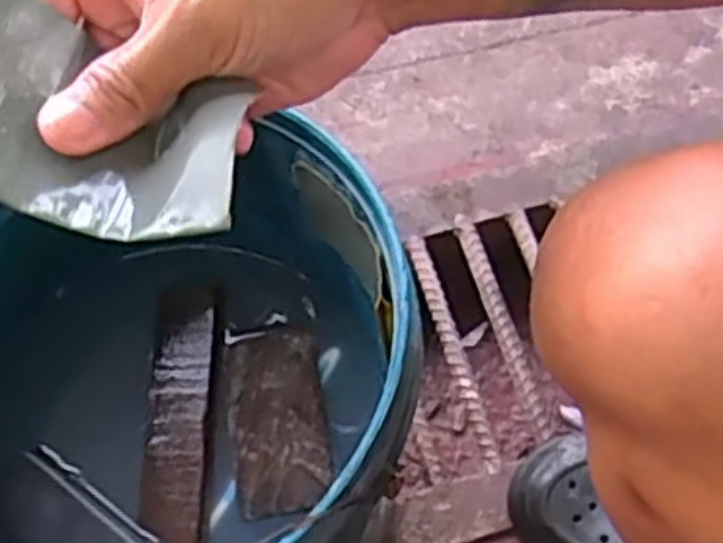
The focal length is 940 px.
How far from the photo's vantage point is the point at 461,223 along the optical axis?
866 mm

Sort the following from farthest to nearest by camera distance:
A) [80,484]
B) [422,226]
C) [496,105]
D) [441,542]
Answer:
[496,105] > [422,226] > [441,542] > [80,484]

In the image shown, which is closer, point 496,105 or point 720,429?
point 720,429

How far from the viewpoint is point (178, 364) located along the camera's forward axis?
2.099ft

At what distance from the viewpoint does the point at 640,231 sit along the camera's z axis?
12.85 inches

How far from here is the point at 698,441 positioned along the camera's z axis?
32.1 cm

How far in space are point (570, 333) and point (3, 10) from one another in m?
0.221

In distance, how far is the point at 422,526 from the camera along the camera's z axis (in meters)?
0.732

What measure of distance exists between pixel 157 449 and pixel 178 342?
0.071 metres

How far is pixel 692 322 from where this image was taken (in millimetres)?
303

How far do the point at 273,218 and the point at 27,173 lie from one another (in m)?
0.327

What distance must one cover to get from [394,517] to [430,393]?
0.672 ft

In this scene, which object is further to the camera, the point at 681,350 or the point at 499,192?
the point at 499,192

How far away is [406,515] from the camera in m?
0.737

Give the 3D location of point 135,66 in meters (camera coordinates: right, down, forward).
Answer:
(-0.071, -0.065, 0.305)

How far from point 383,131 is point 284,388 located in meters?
0.385

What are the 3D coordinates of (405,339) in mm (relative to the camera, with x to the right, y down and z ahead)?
(21, 33, 451)

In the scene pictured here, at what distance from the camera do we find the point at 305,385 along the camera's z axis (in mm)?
636

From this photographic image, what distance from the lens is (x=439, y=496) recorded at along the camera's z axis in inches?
29.25

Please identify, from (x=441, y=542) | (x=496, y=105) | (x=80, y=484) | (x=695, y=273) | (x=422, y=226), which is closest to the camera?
(x=695, y=273)

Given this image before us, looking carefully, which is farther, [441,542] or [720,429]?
[441,542]

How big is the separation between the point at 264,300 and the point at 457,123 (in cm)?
35.9

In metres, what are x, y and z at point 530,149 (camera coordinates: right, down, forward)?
(0.168, -0.121, 0.918)
